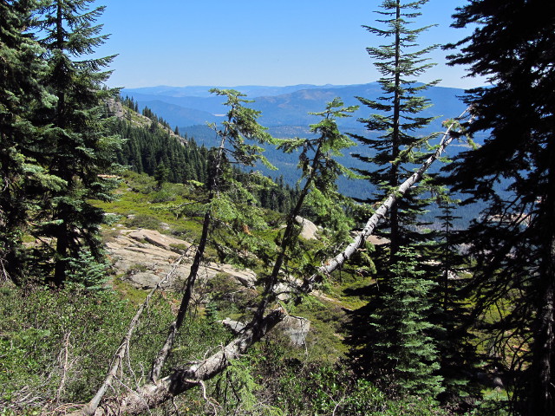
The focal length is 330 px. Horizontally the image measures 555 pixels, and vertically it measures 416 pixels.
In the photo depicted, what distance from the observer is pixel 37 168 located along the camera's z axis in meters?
10.2

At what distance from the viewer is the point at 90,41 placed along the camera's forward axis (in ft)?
40.2

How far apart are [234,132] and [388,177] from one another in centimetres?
694

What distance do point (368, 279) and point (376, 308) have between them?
28.6 m

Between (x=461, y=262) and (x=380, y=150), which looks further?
(x=380, y=150)

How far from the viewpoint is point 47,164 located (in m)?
12.7

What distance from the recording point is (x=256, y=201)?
850 cm

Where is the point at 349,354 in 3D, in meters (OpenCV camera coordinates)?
(2.94, 6.03, 13.63)

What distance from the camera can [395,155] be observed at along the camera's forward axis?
42.6ft

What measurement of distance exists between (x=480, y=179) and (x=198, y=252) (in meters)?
6.71

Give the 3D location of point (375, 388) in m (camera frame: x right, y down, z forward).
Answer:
(2.38, 4.42, 8.12)

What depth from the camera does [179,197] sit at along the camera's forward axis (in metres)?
10.3

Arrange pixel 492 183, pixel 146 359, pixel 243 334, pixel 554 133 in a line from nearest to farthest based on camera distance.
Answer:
pixel 554 133
pixel 492 183
pixel 243 334
pixel 146 359

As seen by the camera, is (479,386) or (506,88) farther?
(479,386)

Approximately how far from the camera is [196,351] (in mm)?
10633

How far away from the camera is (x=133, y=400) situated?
6398 mm

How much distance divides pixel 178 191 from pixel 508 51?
25.9 ft

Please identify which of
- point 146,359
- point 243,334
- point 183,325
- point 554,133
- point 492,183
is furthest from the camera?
point 183,325

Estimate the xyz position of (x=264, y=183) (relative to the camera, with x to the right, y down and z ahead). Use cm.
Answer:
(-35, -69, 934)

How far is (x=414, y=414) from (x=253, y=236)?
545 cm

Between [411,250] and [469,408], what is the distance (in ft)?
18.5

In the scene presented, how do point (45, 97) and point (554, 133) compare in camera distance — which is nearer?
point (554, 133)

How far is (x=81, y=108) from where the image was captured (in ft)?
42.3
